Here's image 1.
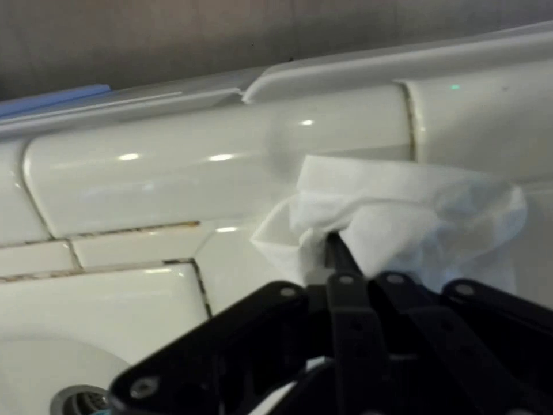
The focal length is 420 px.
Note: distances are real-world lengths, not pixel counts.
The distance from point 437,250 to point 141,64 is 1.066 m.
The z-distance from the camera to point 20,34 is 1.069 m.
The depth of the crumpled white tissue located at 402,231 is 0.147 m.
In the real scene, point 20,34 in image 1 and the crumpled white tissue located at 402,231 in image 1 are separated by 1.236 m, point to point.
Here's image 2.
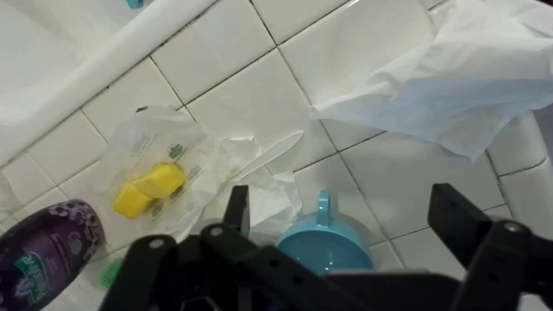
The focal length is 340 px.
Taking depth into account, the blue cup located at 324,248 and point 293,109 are 0.132 m apart.
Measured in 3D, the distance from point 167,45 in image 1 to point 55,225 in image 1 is 0.967 m.
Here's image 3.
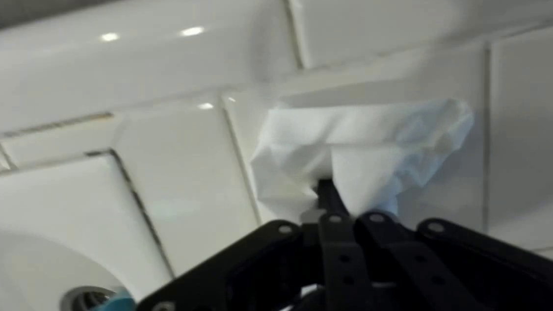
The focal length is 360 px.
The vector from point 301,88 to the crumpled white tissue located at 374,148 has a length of 0.040 m.
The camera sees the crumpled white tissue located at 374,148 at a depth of 0.152 m.
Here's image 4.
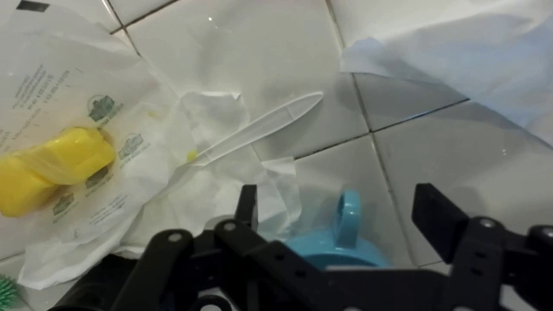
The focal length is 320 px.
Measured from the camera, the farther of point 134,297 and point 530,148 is point 530,148.
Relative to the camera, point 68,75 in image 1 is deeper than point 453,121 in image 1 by 0.946 m.
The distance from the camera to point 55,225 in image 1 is 0.185 m.
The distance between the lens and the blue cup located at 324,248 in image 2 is 0.311 m.
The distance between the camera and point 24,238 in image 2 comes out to 0.347 m.
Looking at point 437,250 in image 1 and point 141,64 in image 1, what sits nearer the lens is point 437,250 in image 1.
